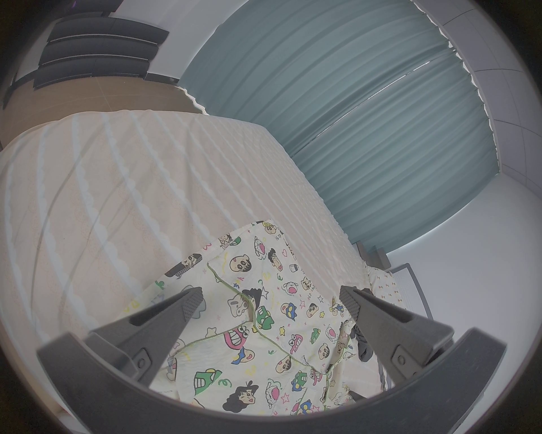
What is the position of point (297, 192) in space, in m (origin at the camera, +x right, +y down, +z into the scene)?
(0.148, -0.131, 0.788)

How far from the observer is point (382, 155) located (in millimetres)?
1097

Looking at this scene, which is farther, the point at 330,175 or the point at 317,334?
the point at 330,175

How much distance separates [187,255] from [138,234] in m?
0.084

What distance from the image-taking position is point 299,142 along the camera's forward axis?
1.277 metres

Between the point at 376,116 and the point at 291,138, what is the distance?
814 millimetres

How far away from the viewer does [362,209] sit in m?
1.407

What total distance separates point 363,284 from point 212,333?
1114mm

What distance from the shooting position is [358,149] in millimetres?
1147

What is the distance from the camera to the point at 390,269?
133.5 cm

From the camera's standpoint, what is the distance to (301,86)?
3.356 feet

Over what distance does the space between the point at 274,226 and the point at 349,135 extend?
124.6 cm

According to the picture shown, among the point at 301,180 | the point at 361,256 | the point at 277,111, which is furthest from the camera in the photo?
the point at 361,256

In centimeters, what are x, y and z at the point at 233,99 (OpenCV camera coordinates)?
(-37.0, -120.0, 122.4)

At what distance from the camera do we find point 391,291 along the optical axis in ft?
3.365

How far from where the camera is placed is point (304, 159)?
1342 mm

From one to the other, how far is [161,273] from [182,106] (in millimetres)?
1779

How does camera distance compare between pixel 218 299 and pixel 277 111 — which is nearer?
pixel 218 299

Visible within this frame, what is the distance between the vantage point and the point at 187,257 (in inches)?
8.28

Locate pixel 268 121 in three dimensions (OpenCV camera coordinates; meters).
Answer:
(-0.014, -0.918, 1.261)

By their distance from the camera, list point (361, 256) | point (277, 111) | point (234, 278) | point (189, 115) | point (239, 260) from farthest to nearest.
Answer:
point (361, 256) > point (277, 111) > point (189, 115) > point (239, 260) > point (234, 278)

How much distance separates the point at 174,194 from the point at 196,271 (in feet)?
0.492

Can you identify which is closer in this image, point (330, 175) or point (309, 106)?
point (309, 106)
